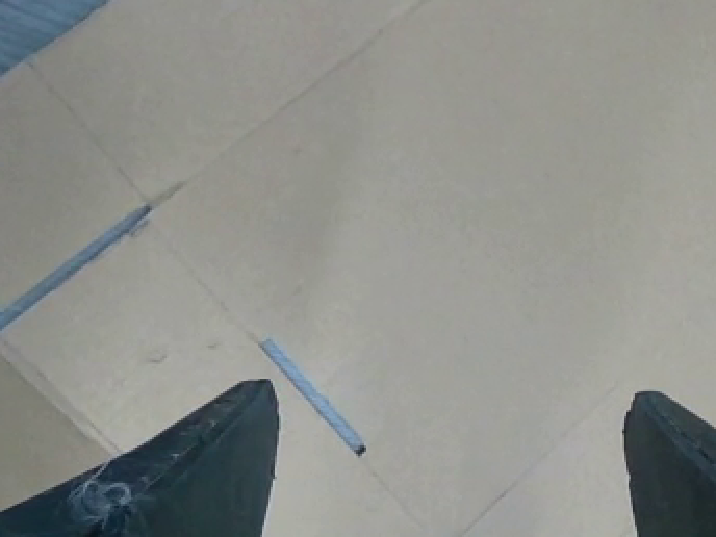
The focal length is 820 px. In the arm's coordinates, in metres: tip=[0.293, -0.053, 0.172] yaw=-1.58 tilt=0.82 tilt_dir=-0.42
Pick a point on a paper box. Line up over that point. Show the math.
Paper box: pixel (483, 123)
Spot straight below the gripper: (272, 283)
Error right in the picture ≈ 0.082 m
Error up in the picture ≈ 0.060 m
Picture right, in the arm's axes = (cos(yaw), sin(yaw)) = (cos(-1.58), sin(-1.58)) = (-0.009, -1.000)
Picture up, in the arm's axes = (-sin(yaw), cos(yaw)) = (1.000, -0.009)
Move = error right × picture right + error up × picture up = 0.082 × (-0.009, -1.000) + 0.060 × (1.000, -0.009) = (0.059, -0.083) m
Target = tip + move = (0.293, -0.053) + (0.059, -0.083) = (0.352, -0.136) m
Distance to move = √(0.059² + (-0.083)²) = 0.102 m
Lined up already (within 0.02 m)? 0.102 ≥ 0.02, so no
